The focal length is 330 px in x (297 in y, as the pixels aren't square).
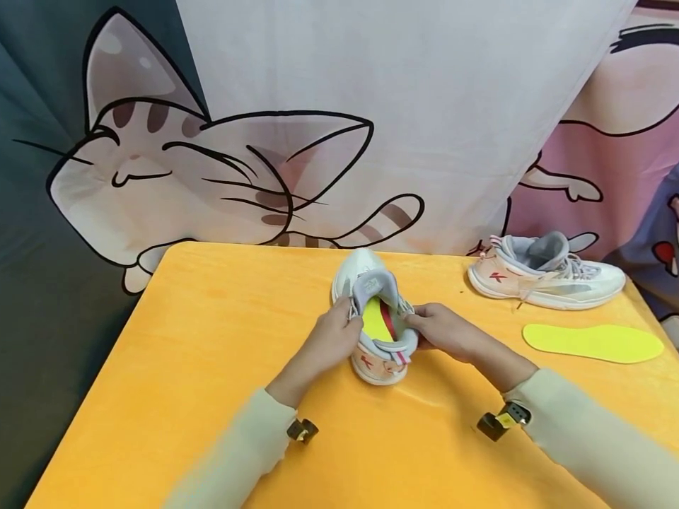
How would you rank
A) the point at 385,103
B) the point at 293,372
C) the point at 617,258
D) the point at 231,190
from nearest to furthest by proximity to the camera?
the point at 293,372, the point at 385,103, the point at 231,190, the point at 617,258

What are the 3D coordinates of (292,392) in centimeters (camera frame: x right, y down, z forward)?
(-5.8, 18.8, 40.2)

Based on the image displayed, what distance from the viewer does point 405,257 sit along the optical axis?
74.4 cm

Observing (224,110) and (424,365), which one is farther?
(424,365)

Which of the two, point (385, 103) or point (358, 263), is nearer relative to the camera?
point (385, 103)

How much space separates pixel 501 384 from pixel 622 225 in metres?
0.441

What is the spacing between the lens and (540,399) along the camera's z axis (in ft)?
1.192

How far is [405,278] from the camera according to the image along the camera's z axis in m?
0.720

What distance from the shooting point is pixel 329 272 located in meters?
0.711

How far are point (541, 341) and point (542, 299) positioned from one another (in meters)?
0.086

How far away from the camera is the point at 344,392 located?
54.7 cm

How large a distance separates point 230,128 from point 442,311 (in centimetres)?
44.0

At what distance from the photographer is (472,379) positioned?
1.837 ft

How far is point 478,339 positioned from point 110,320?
0.613m

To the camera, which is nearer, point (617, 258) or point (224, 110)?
point (224, 110)

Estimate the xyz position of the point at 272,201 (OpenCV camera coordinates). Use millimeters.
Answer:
(-130, -114, 635)

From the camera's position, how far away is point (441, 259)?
74.4cm

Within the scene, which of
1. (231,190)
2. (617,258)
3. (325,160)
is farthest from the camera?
(617,258)

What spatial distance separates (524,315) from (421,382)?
0.253 meters

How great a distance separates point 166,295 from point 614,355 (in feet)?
2.806

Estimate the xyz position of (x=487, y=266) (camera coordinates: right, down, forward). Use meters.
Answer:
(0.278, 0.026, 0.640)

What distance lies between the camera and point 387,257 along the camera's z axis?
74.4 cm

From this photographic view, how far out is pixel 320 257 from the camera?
74.0cm
